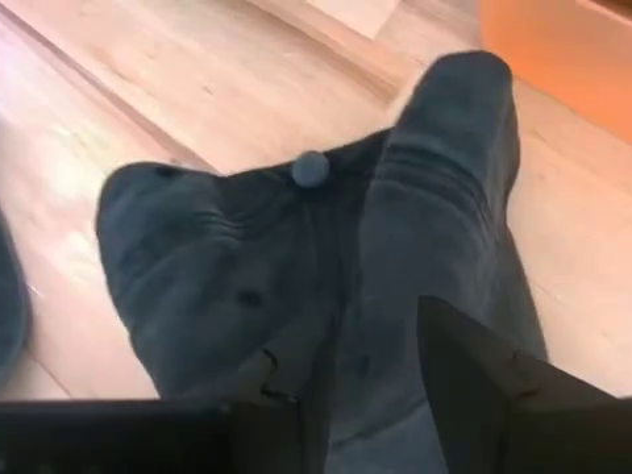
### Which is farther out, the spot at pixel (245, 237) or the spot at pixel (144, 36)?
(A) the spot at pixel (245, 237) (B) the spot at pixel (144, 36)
(B) the spot at pixel (144, 36)

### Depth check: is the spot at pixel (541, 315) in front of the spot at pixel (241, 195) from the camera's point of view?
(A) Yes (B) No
(A) Yes

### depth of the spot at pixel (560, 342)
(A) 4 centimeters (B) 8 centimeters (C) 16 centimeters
(C) 16 centimeters

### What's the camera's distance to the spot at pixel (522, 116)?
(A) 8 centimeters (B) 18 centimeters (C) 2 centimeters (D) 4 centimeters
(B) 18 centimeters

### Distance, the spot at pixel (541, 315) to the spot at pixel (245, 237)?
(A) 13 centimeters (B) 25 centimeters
(A) 13 centimeters

